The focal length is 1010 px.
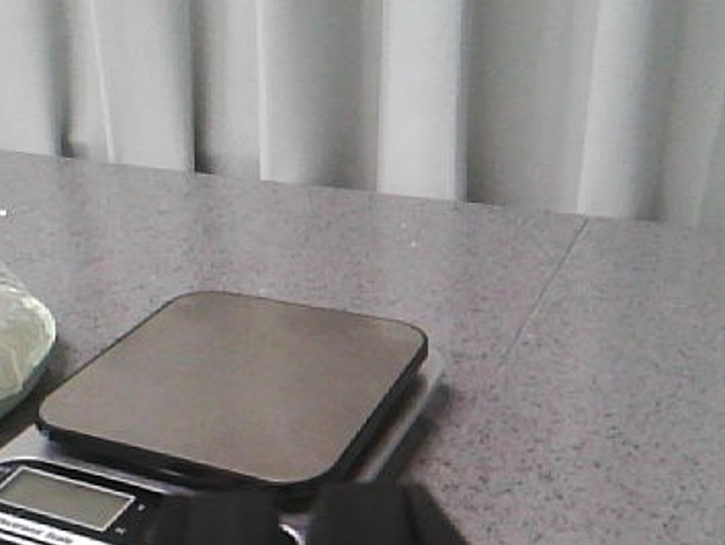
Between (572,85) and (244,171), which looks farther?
(244,171)

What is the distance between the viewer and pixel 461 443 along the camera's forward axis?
45.4cm

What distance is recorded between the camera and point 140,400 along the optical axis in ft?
1.36

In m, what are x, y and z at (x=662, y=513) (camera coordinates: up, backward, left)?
(-0.095, -0.410, -0.117)

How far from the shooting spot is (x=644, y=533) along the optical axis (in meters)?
0.40

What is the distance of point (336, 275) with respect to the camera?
2.068 feet

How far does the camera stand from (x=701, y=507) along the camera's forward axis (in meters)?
0.41

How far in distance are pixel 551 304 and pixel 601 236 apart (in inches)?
4.70

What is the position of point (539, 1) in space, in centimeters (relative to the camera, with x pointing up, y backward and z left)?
(18.8, -71.9, -12.2)

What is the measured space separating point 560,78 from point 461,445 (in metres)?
0.36

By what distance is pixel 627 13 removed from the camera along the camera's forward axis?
2.223 ft

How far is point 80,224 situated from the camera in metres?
0.72

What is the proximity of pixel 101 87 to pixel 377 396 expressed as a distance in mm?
524

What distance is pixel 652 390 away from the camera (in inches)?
19.67

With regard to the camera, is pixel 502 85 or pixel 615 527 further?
pixel 502 85

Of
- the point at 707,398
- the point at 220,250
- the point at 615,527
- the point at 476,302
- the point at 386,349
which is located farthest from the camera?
the point at 220,250

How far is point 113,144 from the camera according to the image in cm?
85.4

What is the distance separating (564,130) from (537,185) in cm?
4.5

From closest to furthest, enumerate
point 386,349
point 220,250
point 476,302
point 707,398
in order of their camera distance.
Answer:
point 386,349 < point 707,398 < point 476,302 < point 220,250

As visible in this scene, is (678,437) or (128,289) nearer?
(678,437)

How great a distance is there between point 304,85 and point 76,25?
224mm

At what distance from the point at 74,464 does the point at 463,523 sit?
6.14 inches

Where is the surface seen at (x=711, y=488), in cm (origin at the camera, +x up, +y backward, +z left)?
(-8.8, -42.6, -14.1)
